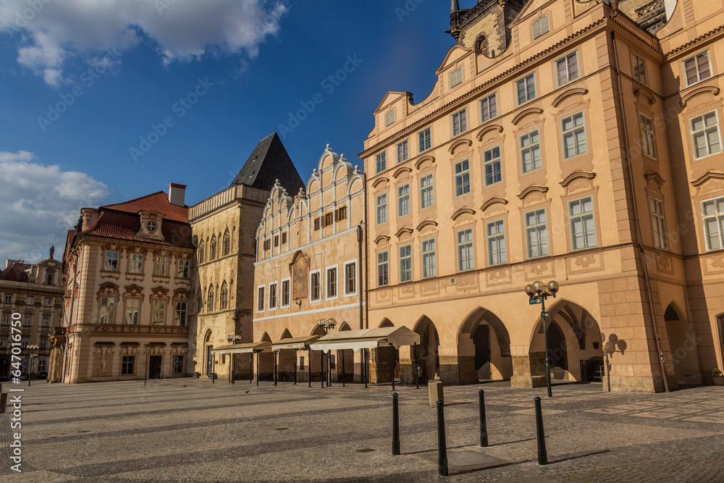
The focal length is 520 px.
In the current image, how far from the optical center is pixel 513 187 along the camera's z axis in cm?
2208

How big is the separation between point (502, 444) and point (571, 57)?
1689 cm

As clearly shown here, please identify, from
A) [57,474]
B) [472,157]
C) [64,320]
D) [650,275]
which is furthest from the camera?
[64,320]

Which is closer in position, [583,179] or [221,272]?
[583,179]

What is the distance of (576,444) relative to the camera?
8789mm

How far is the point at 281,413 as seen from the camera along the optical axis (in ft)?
49.6

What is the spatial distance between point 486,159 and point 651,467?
17930mm

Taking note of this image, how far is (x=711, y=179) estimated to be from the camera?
1973cm

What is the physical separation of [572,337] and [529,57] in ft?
43.1

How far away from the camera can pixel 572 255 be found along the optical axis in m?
19.3

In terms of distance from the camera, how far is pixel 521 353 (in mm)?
20500

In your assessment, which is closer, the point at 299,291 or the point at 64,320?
the point at 299,291

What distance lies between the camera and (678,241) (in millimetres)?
20422

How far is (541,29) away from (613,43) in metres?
3.66

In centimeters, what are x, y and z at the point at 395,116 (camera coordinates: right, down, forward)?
(194, -722, 3011)

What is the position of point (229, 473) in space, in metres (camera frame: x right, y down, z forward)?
(-1.89, 3.33, 7.48)

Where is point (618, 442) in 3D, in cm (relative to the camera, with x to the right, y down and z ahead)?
(435, 341, 884)

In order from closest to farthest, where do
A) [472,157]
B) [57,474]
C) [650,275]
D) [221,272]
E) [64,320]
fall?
[57,474] < [650,275] < [472,157] < [221,272] < [64,320]

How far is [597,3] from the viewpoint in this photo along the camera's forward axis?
19.8 metres

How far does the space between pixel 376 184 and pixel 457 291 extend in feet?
30.0

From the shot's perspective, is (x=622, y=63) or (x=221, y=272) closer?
(x=622, y=63)

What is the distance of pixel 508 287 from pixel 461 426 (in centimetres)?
1121

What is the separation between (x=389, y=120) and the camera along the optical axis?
3056 centimetres
